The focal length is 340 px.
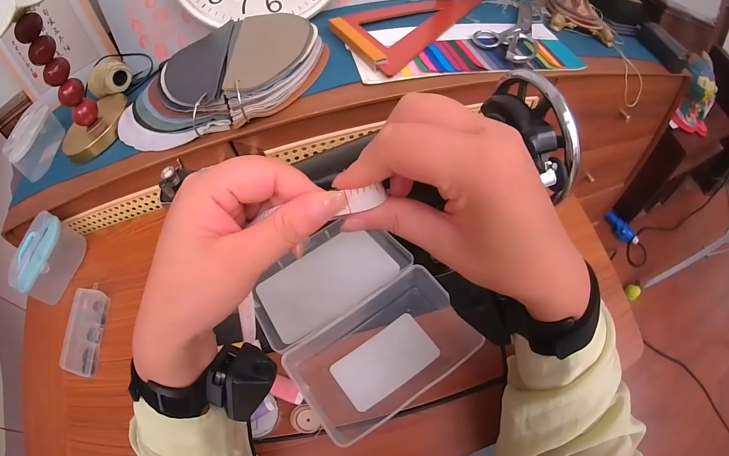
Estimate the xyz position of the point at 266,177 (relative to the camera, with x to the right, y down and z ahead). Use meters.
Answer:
(-0.048, -0.025, 0.160)

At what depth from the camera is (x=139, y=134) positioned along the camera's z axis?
403 millimetres

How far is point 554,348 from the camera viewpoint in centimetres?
16.3

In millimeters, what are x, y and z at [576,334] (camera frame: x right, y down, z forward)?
(124, 60, 162)

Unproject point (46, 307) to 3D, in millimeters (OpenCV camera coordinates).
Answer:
(-544, 141, 381)

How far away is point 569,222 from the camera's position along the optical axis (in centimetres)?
40.5

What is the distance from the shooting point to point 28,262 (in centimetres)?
33.2

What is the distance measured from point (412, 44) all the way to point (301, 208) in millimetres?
396

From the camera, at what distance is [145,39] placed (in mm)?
475

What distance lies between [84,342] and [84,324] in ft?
0.091

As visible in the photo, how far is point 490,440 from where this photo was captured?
28.8 centimetres

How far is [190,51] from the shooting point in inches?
16.98

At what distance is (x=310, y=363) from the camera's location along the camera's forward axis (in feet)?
1.124

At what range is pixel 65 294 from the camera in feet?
1.283
